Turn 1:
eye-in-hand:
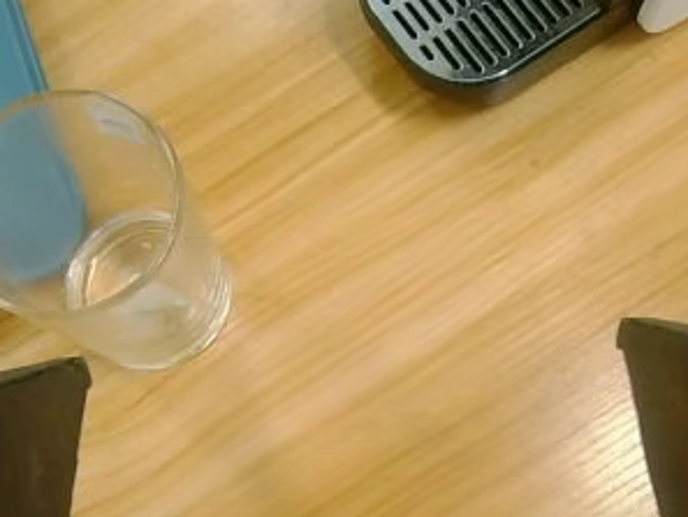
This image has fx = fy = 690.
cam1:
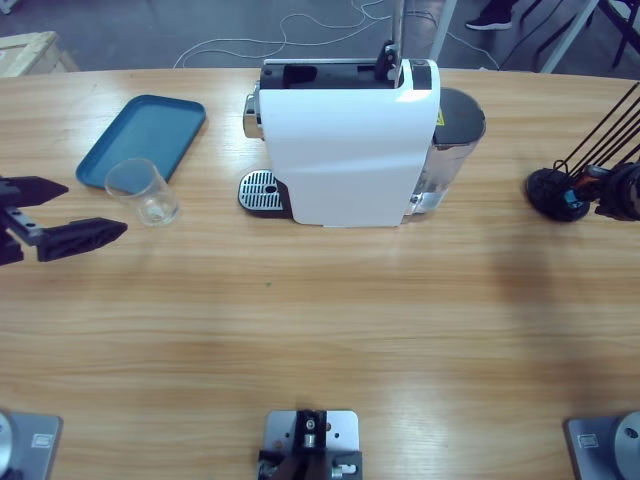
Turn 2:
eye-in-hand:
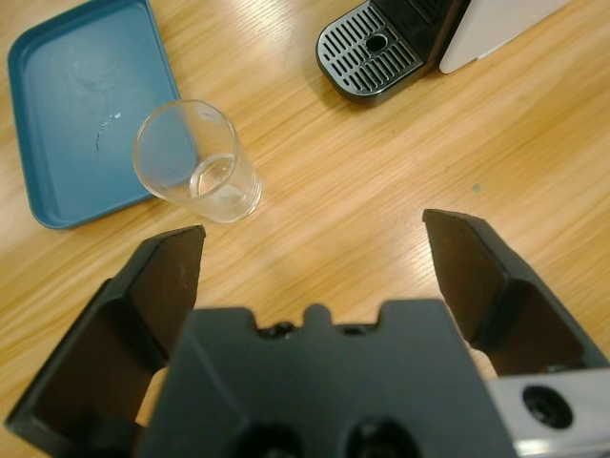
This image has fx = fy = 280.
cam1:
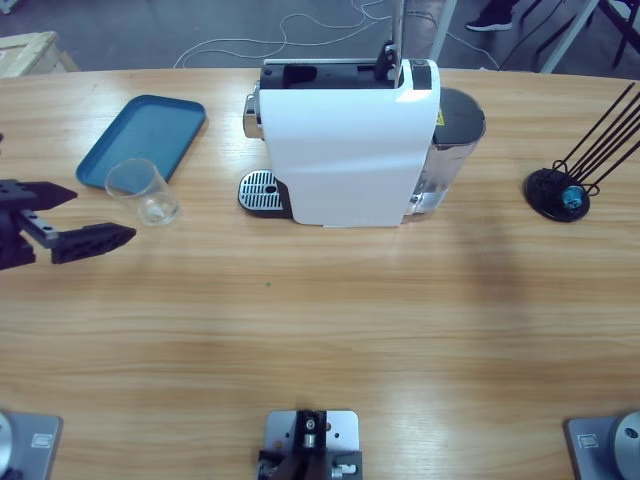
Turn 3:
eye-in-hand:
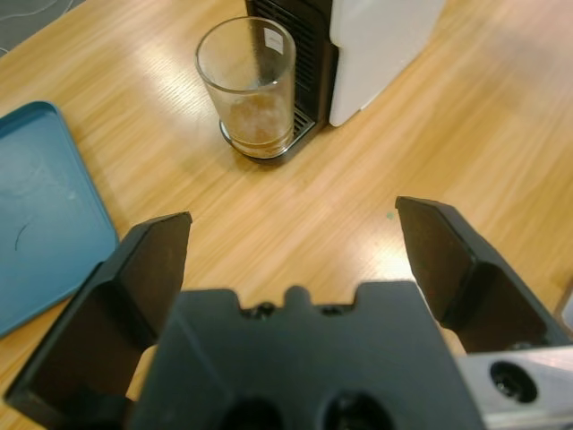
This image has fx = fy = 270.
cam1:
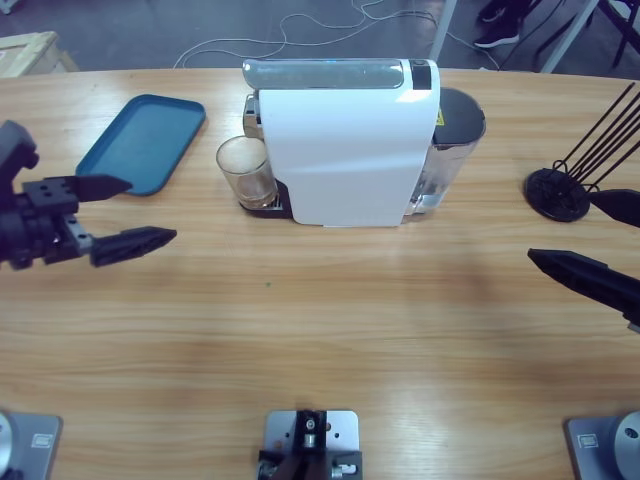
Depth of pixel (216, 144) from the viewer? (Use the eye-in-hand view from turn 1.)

Roughly 31 cm from the viewpoint.

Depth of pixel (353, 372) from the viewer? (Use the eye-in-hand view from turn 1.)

Looks like 27 cm.

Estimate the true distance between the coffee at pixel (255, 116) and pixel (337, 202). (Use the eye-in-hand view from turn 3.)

My estimate is 11 cm.

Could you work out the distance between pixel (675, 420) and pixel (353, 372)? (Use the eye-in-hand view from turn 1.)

Approximately 18 cm.

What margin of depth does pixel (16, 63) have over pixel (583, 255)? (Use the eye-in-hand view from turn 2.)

The gap is 4 cm.

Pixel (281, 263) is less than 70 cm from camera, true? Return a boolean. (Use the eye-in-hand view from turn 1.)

True

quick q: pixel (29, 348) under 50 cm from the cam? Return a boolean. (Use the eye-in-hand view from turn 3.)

True

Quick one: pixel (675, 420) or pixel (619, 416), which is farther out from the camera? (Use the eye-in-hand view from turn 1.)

It's pixel (619, 416).

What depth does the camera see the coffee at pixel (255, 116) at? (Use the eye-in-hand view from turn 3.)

That's 22 cm.

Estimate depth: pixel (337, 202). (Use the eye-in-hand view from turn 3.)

That's 27 cm.

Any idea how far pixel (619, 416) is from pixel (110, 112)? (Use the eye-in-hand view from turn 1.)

Somewhere around 21 cm.

